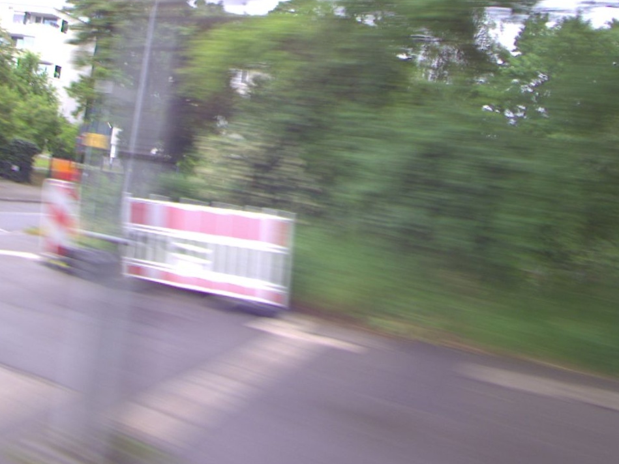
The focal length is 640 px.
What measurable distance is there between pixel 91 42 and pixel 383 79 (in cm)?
949

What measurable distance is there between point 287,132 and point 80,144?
79.6ft

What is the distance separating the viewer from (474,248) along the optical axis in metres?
6.93

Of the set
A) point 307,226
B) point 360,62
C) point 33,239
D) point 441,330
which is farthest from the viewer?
point 33,239

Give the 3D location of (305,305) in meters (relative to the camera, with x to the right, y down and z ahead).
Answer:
(-0.06, 0.79, 7.34)

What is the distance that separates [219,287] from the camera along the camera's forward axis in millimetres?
7142

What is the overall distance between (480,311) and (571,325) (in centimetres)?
85

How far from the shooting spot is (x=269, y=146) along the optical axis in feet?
33.4

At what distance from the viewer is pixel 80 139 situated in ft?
94.3

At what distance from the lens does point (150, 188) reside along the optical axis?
3101 millimetres

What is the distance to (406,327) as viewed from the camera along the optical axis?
272 inches

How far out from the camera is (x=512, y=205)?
22.0 ft

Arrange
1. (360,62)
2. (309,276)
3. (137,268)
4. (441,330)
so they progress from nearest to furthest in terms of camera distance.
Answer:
(137,268) → (441,330) → (309,276) → (360,62)

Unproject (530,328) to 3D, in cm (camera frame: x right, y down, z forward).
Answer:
(210, 89, 656)

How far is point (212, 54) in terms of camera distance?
36.8ft

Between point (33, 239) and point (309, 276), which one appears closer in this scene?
point (309, 276)

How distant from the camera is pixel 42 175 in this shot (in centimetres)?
3470

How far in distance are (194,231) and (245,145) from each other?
3.26 meters

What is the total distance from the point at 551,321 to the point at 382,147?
8.68 feet

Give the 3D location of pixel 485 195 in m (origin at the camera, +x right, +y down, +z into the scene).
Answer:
(1.76, -0.36, 6.75)

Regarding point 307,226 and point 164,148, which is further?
point 307,226

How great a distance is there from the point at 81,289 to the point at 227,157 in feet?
14.8

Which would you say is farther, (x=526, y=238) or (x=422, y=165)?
(x=422, y=165)
